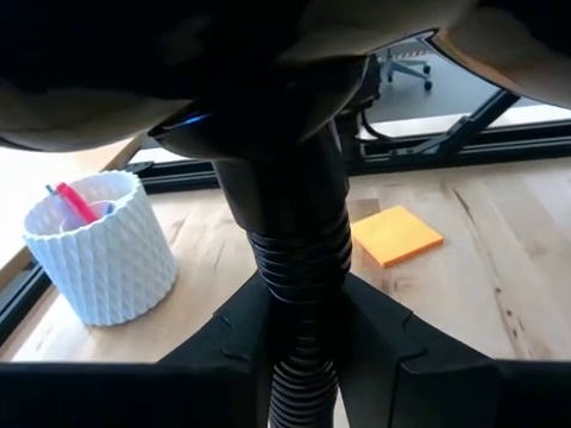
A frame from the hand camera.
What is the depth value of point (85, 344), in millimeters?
372 mm

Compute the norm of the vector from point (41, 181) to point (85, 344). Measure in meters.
0.535 m

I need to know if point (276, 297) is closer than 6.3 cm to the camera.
Nope

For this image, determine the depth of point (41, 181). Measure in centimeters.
76.7 cm

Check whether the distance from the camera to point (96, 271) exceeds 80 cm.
Nope

